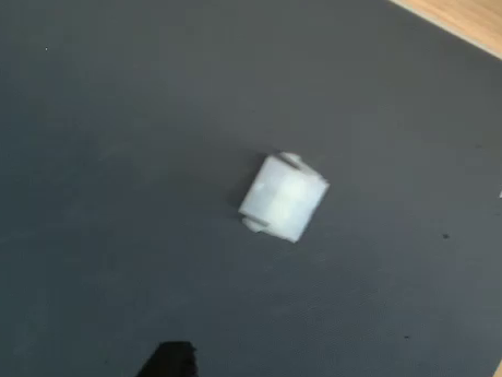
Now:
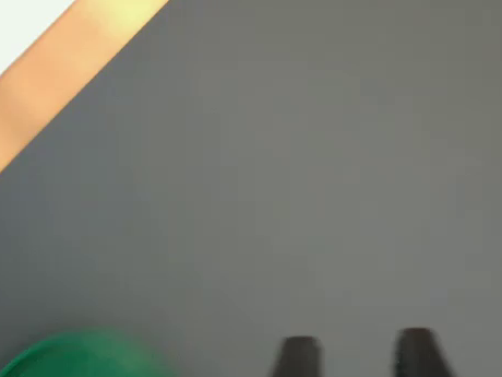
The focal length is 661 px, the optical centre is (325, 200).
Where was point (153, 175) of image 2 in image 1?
out of view
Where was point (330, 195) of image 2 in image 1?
out of view
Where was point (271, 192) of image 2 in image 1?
out of view
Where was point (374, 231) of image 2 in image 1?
out of view
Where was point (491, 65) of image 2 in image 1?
out of view
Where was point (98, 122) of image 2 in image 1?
out of view
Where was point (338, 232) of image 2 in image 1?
out of view
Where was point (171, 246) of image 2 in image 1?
out of view
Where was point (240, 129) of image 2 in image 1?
out of view
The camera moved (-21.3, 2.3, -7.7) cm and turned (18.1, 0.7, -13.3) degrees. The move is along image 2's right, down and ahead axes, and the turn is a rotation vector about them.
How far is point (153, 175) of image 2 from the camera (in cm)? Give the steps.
In image 1: out of view, so can't triangulate
Depth by eye ≈ 29.9 cm
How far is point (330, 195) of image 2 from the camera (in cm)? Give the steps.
In image 1: out of view, so can't triangulate
Depth by eye ≈ 30.8 cm
